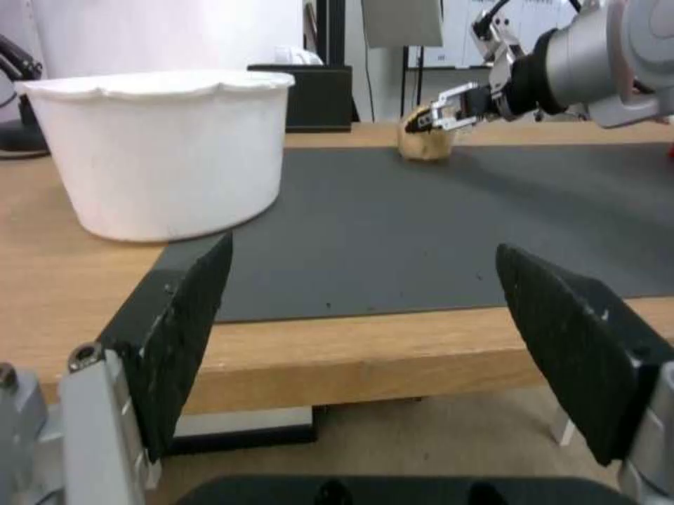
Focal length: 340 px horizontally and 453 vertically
How distant is point (474,170) from point (250,243)? In centimeters, please. Number only.
32.0

Check whether point (417,365) lies at a greater depth than point (474,170). (yes/no)
no

How far into the scene is point (538,464), counting from the camera? In centimeters, please. Number only.
105.7

How far from the camera would you say point (556,292) is? In centimeters, please. Number only.
9.2

For the log: distance between point (417,365) and point (380,338)? In centimeters, please. Number only.
2.3

Range to point (380,338)? In centimeters, please. Number only.
19.6

